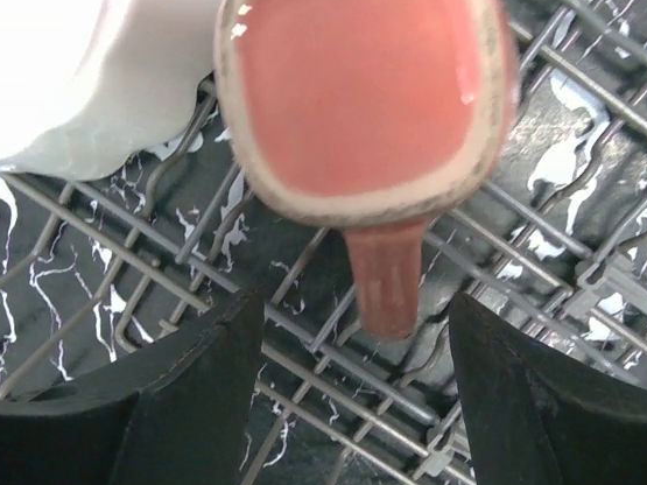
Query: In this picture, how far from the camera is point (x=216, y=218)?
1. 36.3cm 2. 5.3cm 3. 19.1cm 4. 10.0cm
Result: 3
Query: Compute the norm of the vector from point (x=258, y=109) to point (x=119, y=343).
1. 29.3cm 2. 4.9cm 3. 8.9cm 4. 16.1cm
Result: 4
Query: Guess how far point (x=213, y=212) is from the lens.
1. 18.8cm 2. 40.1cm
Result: 1
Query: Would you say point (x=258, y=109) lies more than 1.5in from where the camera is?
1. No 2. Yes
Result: 2
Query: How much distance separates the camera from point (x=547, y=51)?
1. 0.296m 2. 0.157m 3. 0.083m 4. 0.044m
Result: 2
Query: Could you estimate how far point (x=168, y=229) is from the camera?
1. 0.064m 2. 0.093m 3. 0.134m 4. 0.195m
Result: 4
